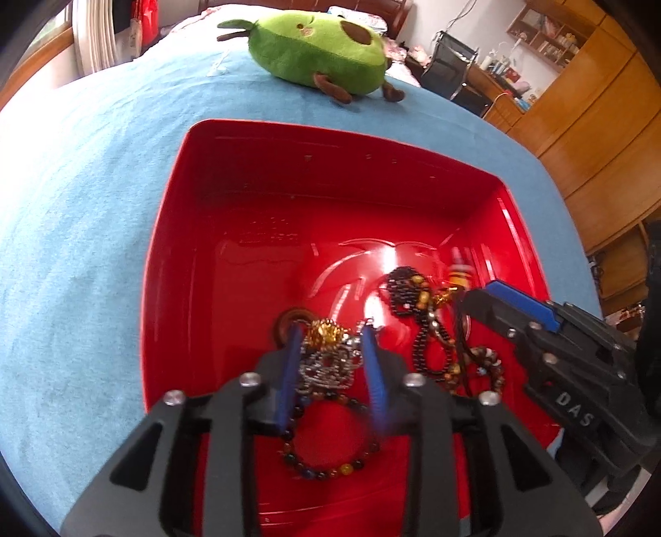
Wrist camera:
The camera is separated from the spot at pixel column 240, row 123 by 5 inches.
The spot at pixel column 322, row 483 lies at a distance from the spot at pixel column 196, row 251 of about 7 inches.
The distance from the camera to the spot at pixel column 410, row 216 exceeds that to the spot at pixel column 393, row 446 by 3 inches.
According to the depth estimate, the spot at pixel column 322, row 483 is 5 inches from the camera.
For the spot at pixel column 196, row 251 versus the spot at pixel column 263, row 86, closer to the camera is the spot at pixel column 196, row 251.
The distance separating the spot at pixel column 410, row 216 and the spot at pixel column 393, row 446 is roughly 7 inches.
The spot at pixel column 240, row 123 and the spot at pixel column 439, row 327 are 8 inches apart.
